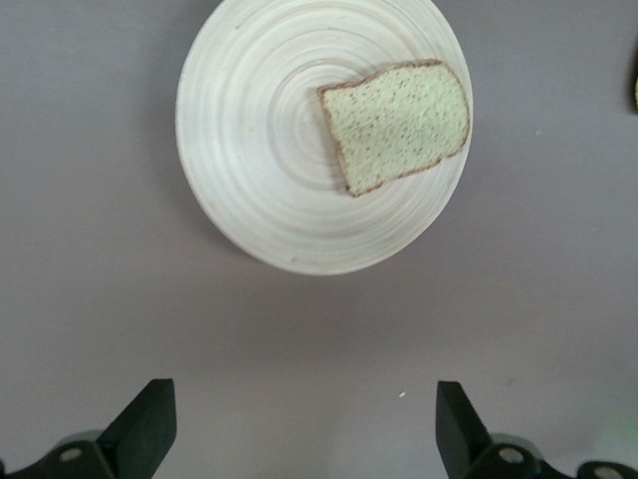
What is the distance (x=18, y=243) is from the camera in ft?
1.405

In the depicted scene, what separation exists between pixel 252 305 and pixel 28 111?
0.944 ft

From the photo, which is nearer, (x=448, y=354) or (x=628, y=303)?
(x=448, y=354)

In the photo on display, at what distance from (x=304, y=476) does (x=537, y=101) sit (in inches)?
23.04

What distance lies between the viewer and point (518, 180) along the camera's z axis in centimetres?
56.4

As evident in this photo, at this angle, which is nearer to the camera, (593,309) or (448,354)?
(448,354)

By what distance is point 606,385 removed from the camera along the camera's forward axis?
0.746m

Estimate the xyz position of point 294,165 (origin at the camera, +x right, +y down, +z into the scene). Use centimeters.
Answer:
(-2.5, -7.8, 47.0)

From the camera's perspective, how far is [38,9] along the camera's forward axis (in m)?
0.377

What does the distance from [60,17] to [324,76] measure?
0.237 m

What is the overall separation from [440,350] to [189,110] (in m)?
0.449

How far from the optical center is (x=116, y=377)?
0.497 metres

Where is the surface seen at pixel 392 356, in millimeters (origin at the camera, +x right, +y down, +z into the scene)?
(99, 159, 596)

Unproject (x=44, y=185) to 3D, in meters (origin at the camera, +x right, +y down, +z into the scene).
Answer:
(-0.256, -0.051, 0.419)

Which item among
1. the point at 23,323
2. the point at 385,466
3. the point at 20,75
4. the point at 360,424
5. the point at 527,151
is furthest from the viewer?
the point at 385,466

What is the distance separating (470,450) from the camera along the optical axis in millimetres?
113

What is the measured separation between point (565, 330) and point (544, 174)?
10.36 inches

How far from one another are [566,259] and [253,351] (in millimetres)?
458

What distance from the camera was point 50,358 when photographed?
47.0cm

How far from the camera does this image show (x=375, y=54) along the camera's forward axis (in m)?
0.451

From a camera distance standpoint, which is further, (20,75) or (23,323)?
(23,323)

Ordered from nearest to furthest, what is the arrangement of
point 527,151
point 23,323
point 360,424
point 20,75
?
1. point 20,75
2. point 23,323
3. point 527,151
4. point 360,424

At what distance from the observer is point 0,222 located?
0.419 meters
